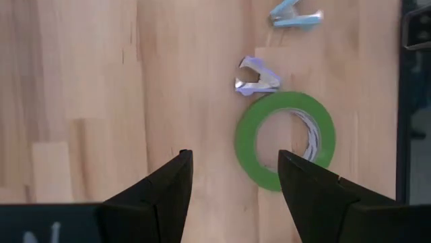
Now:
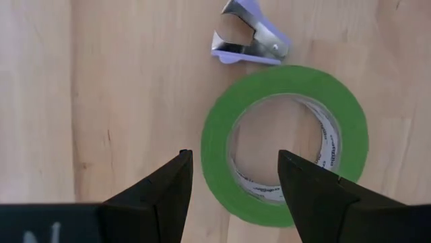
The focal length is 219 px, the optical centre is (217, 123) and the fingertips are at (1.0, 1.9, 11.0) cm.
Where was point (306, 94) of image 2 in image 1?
[294, 107]
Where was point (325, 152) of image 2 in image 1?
[311, 140]
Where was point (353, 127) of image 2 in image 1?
[325, 123]
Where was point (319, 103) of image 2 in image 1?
[303, 111]
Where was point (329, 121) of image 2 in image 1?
[310, 121]
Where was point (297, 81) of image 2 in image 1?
[289, 100]
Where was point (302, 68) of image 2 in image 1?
[289, 92]
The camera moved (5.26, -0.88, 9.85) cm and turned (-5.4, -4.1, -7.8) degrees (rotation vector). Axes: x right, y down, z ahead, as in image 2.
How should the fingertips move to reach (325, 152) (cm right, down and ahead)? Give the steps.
Same point in image 1: (311, 140)
Lens distortion: small
With the camera's turn undone = (311, 140) rotated by (5.4, 4.1, 7.8) degrees = (328, 134)
Disparity in y = 134 - 152 = -18 px
Pixels from centre = 134 - 123 = 11 px
Depth = (focal length × move down - pixels from centre × move ahead) / disparity = (219 × (-0.88) - 11 × 9.85) / (-18) = (-192.72 - 108.35) / (-18) = -301.07 / (-18) = 16.7 cm
Right of the camera = (x - centre x) × depth / focal length = (325 - 217) × 16.7 / 219 = 8.2 cm
Down from the camera = (y - centre y) × depth / focal length = (152 - 123) × 16.7 / 219 = 2.2 cm
Offset = (right, down, depth) - fingertips = (8.2, 2.2, 16.7) - (1.0, 1.9, 11.0) = (7.2, 0.3, 5.7) cm
Between the fingers? no
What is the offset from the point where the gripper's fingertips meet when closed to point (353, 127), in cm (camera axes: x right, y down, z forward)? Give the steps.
Same point in image 1: (325, 123)
Lens distortion: small
With the camera's turn undone = (325, 123) rotated by (5.4, 4.1, 7.8) degrees = (346, 118)
Disparity in y = 118 - 127 = -9 px, too small to triangulate
Depth ≈ 15.4 cm
Right of the camera = (x - centre x) × depth / focal length = (353 - 217) × 15.4 / 219 = 9.6 cm
Down from the camera = (y - centre y) × depth / focal length = (127 - 123) × 15.4 / 219 = 0.3 cm
Offset = (right, down, depth) - fingertips = (9.6, 0.3, 15.4) - (1.0, 1.9, 11.0) = (8.6, -1.6, 4.4) cm
Between the fingers? no
